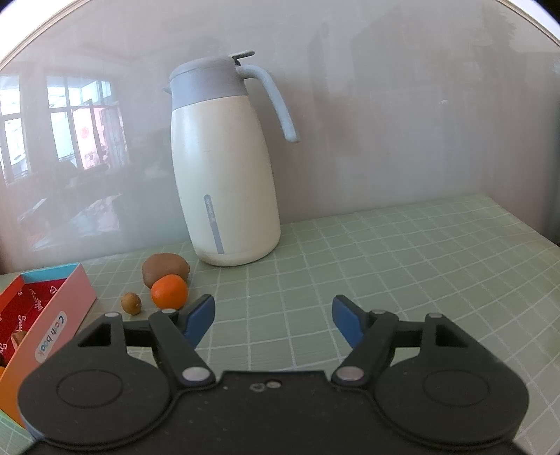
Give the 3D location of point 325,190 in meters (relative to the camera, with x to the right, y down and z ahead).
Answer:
(0.086, -0.081, 0.432)

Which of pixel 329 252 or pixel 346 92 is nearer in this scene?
pixel 329 252

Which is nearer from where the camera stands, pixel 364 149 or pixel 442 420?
pixel 442 420

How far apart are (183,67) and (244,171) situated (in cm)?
14.9

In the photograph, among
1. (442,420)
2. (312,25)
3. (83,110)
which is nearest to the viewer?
(442,420)

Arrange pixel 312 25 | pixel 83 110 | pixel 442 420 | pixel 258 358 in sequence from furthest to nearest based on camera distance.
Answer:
1. pixel 83 110
2. pixel 312 25
3. pixel 258 358
4. pixel 442 420

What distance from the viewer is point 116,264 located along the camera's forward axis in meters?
0.384

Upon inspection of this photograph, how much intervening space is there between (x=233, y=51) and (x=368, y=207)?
13.83 inches

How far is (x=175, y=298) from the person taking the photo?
25.5 cm

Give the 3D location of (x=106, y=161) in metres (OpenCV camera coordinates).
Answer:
(-0.299, -0.138, 0.381)

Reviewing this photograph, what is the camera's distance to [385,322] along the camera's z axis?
0.083 m

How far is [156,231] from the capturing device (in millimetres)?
443

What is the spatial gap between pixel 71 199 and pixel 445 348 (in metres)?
0.580

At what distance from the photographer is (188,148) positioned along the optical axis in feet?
0.916

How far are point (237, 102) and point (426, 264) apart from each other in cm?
29.0

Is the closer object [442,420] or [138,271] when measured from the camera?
[442,420]

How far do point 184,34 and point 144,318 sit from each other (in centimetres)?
41.7

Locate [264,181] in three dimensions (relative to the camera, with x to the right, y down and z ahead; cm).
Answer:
(-1.2, -6.9, 31.3)

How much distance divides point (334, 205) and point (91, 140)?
1.500 feet

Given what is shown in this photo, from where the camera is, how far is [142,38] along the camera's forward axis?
295 millimetres

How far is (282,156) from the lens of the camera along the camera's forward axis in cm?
40.3

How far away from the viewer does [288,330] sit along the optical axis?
0.742ft

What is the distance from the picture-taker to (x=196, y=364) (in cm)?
6.1
